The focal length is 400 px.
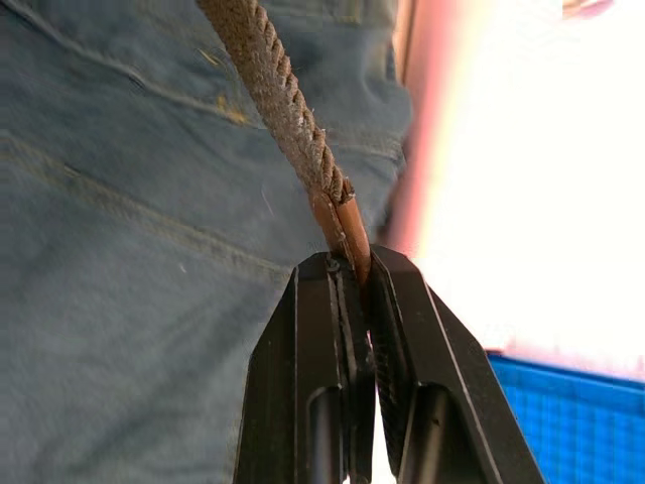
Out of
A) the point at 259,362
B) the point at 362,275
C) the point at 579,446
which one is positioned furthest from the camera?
the point at 579,446

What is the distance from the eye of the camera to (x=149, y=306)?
19.8 centimetres

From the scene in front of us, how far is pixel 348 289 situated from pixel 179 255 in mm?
153

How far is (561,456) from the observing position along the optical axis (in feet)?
1.174

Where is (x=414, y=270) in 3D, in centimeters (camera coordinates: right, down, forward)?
(1.8, 0.6, 7.6)

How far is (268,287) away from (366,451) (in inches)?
7.18

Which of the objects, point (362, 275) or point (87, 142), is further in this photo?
point (87, 142)

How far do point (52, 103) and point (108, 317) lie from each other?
9.7 cm

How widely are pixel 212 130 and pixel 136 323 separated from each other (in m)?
0.107

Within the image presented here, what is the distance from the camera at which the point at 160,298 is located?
20.2 cm

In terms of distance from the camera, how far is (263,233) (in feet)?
0.770

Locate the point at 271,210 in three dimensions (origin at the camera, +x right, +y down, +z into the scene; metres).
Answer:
(-0.030, -0.017, 0.235)

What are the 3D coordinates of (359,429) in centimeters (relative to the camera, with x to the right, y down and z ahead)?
(0.6, 3.1, 6.3)

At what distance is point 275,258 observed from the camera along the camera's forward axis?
243 mm

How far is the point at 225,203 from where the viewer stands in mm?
218

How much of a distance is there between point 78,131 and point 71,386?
11.3 cm

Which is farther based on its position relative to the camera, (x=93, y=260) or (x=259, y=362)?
(x=93, y=260)

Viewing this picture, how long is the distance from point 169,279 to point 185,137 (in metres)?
0.074

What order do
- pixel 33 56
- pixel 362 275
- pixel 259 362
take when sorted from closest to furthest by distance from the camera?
pixel 259 362
pixel 362 275
pixel 33 56

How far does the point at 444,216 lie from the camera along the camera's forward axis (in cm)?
37.9

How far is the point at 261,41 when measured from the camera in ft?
0.249

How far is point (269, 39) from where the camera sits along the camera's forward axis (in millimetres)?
76
